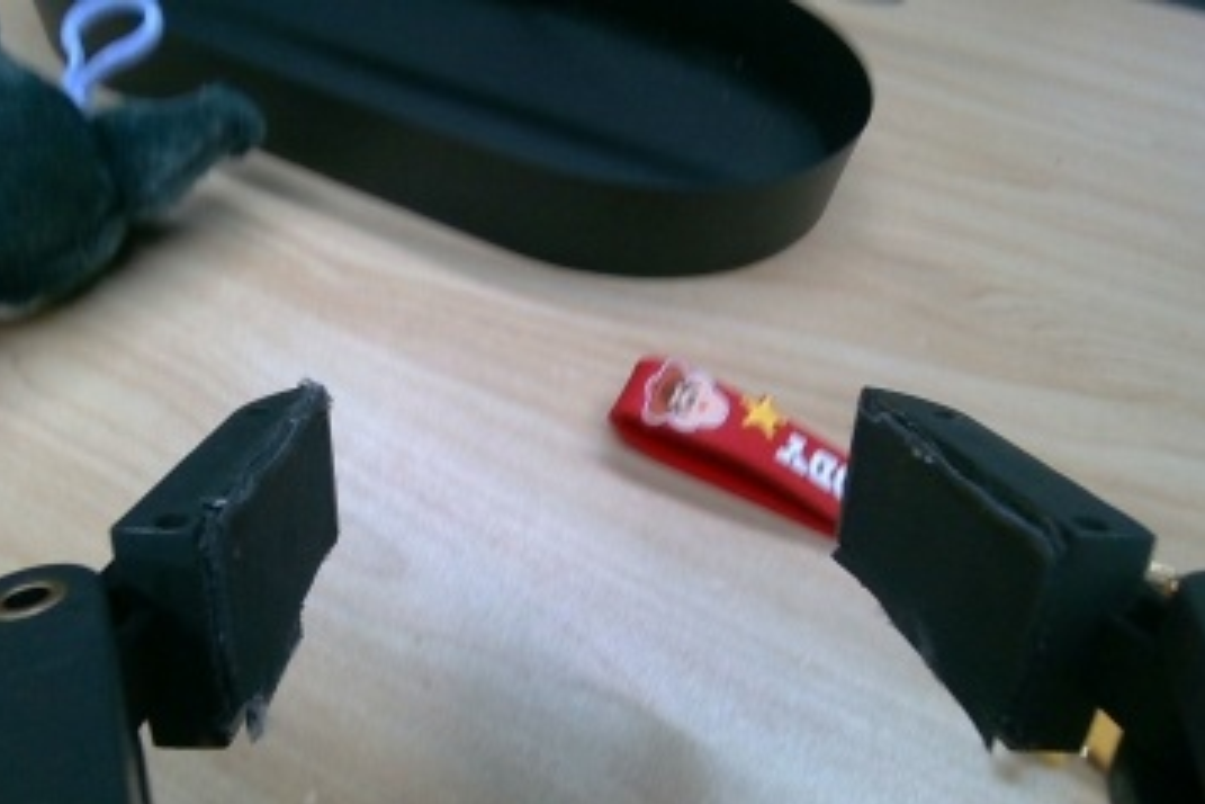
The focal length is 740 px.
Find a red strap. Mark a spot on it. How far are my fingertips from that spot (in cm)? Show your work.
Where the fingertips would meet: at (586, 461), depth ≈ 11.2 cm
Red strap: at (720, 434), depth ≈ 15.0 cm
Ahead = object depth − fingertip depth = 15.0 − 11.2 = 3.8 cm
Right of the fingertips ≈ 3.1 cm
Down from the fingertips ≈ -0.3 cm
Total distance = √(ahead² + right² + down²) = √(3.8² + 3.1² + (-0.3)²) = 4.9 cm
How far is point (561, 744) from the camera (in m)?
0.122
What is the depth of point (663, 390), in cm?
15.6
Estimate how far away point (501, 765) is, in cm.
11.9
